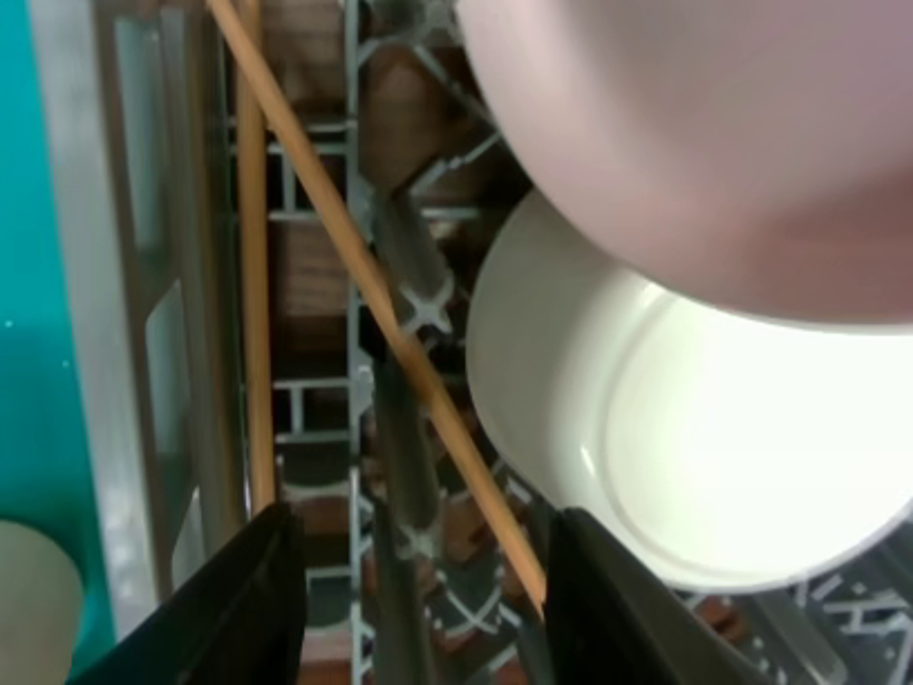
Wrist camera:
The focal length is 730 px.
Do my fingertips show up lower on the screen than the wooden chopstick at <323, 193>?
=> yes
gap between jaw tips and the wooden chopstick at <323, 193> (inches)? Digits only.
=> 4.0
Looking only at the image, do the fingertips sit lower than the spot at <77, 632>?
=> no
